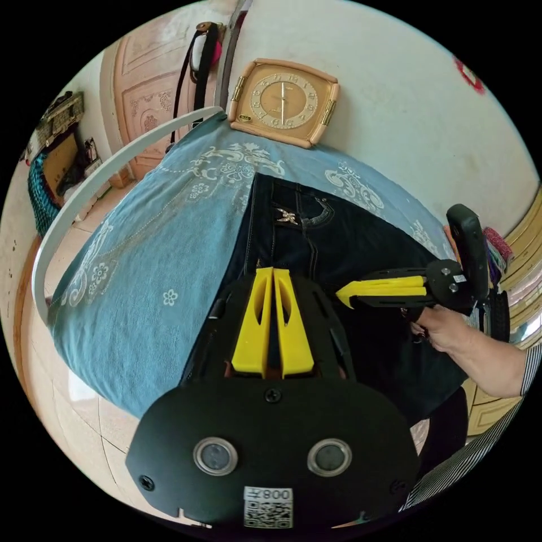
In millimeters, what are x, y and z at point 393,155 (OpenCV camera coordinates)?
(635, -635, 540)

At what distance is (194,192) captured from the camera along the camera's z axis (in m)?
0.304

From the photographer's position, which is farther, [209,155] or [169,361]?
[209,155]

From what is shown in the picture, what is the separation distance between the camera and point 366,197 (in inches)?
18.70

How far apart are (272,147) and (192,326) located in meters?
0.615

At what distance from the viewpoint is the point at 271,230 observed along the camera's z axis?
270 mm

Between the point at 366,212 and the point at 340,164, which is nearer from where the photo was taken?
the point at 366,212

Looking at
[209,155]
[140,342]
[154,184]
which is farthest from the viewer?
[209,155]

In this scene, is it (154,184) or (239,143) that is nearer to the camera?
(154,184)

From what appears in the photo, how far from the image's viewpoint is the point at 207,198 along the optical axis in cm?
30.4

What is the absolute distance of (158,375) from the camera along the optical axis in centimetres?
15.9

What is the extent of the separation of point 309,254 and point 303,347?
0.736 feet

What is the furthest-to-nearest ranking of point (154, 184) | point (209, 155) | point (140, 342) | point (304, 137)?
point (304, 137) → point (209, 155) → point (154, 184) → point (140, 342)

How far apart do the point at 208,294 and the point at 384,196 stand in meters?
0.745

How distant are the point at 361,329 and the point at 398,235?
14.73 inches

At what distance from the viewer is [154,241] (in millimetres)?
238

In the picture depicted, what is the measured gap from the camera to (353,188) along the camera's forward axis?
1.566ft

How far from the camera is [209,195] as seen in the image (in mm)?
309

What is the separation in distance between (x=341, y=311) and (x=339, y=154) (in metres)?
0.755

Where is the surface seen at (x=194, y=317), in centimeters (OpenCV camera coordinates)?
(-11.2, 5.8, 20.7)

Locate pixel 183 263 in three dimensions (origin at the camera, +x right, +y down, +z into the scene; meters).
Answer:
(-0.147, -0.020, 0.236)

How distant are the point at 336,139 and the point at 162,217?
840 millimetres

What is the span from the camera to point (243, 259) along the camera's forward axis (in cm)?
24.8
